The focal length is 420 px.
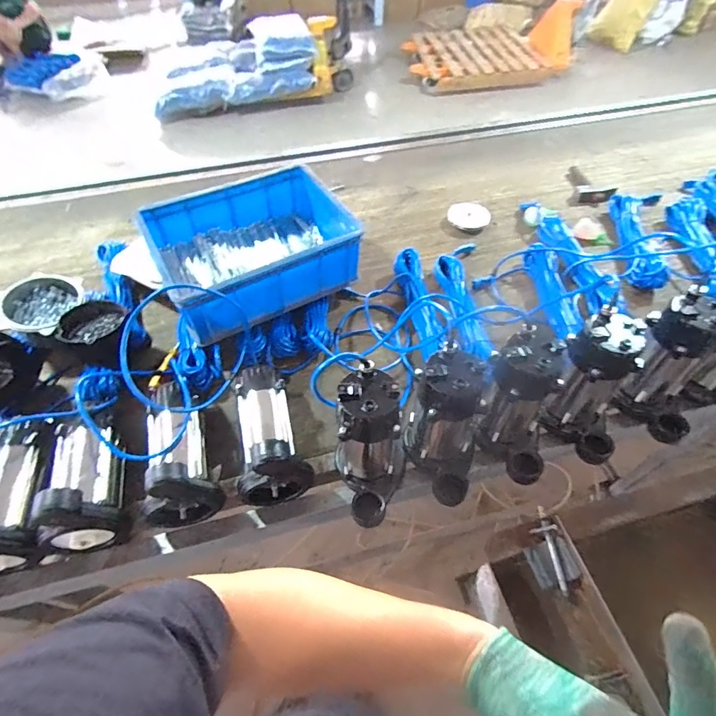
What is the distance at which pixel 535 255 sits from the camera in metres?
1.044

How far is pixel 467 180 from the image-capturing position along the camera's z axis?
130.9 cm

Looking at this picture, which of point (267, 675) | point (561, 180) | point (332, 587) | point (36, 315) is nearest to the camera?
point (267, 675)

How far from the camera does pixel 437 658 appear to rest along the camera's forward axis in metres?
0.330

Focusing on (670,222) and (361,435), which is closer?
(361,435)

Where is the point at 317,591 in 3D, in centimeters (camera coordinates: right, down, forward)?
(-3.3, 19.0, 34.4)

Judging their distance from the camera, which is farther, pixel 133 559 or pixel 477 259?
pixel 477 259

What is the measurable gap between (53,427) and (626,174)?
1697mm

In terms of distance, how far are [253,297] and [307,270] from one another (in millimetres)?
125

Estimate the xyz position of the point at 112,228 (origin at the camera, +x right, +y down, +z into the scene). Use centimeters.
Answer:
(-74.0, -39.1, 127.3)

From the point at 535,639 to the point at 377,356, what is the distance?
2.239ft

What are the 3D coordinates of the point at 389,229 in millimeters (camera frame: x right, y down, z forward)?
(88, -356, 1172)

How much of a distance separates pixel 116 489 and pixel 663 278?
48.43 inches

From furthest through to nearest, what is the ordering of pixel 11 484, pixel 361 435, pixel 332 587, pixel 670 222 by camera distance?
pixel 670 222, pixel 11 484, pixel 361 435, pixel 332 587

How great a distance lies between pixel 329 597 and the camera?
1.123ft

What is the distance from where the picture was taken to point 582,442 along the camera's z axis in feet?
2.480

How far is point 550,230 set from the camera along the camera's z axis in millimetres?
1121

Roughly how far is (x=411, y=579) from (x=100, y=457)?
3.379 feet

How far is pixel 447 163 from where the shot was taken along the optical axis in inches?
53.80

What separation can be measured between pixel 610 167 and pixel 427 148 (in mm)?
611

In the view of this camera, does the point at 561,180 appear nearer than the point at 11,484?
No

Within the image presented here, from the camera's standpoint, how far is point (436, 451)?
722 millimetres

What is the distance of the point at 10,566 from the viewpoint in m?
0.653
